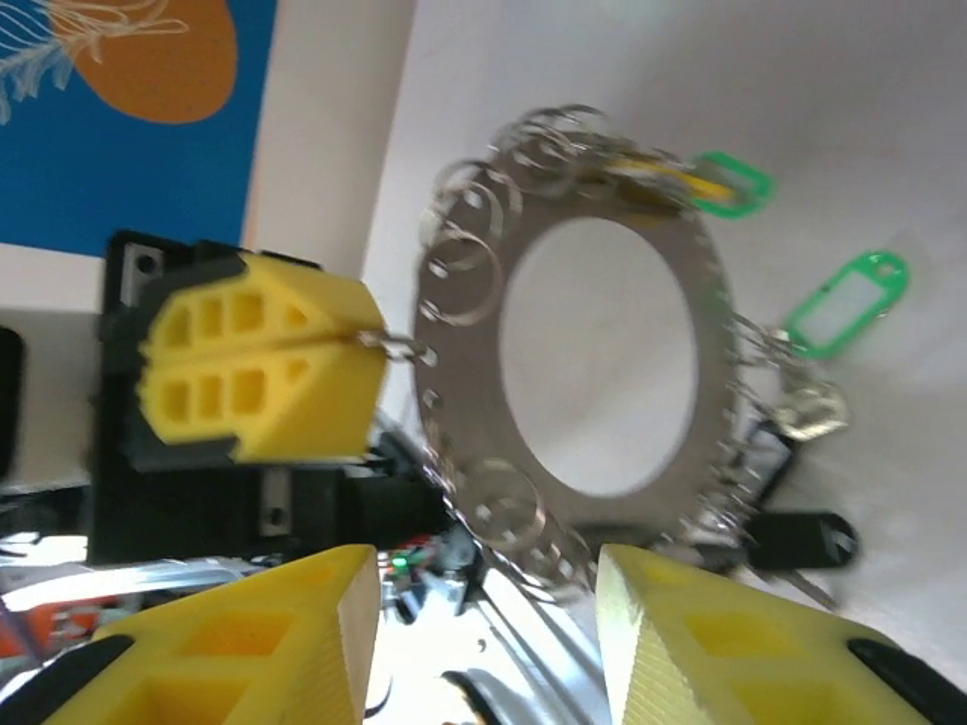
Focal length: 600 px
> Does the black-tagged key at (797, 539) fall outside a 10 centimetres radius around the gripper's fingertips?
Yes.
> Does the green tag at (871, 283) have to move left or right to be centred horizontally in the picture?
Left.
> Assess: does a 30 centimetres forward motion of the gripper take the fingertips past the green tag?
Yes.
> To get to the black-tagged key, what vertical direction in the photo does the green tag need to move in?
Down.
